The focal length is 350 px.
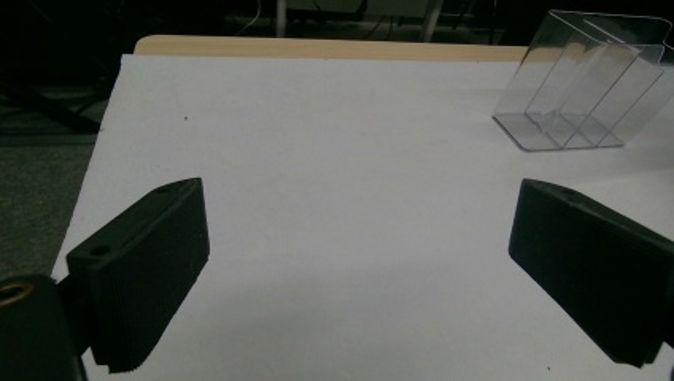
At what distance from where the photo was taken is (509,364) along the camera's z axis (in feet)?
0.582

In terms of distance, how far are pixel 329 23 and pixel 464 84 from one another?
183.2cm

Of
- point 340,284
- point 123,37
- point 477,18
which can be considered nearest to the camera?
point 340,284

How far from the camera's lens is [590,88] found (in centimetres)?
26.8

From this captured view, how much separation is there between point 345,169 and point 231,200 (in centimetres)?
8.7

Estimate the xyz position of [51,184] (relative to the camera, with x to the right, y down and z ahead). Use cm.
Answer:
(-87.0, -1.8, 104.2)

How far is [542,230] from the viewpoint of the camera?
0.298 feet

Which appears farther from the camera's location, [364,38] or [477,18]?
[477,18]

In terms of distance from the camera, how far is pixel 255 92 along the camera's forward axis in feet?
1.034

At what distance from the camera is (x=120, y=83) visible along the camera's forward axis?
295mm

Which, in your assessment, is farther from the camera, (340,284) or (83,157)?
(83,157)

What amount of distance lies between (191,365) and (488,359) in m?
0.147

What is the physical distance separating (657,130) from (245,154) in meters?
0.441

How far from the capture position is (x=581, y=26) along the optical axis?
284 mm

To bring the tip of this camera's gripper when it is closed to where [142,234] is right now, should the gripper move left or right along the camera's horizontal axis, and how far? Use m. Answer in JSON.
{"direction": "left", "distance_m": 0.048}

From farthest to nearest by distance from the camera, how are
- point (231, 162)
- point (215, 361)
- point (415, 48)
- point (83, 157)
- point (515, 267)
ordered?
point (83, 157) → point (415, 48) → point (231, 162) → point (515, 267) → point (215, 361)

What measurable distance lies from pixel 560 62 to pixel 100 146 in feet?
1.159

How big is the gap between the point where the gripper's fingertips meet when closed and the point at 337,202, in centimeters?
12.6

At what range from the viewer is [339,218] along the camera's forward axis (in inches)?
8.98

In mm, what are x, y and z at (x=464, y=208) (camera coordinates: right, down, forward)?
(93, 13, 251)

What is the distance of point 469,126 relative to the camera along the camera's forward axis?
12.96 inches

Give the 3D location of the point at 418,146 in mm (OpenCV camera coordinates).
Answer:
(70, -38, 295)

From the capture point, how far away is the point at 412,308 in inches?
7.53

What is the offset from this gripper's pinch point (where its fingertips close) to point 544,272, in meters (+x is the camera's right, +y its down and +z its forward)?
(0.045, 0.020, -0.021)

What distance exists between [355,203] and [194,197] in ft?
0.527

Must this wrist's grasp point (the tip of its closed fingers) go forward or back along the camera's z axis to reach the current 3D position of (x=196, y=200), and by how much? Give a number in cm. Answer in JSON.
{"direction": "back", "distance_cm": 2.5}

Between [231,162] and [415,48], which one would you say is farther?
[415,48]
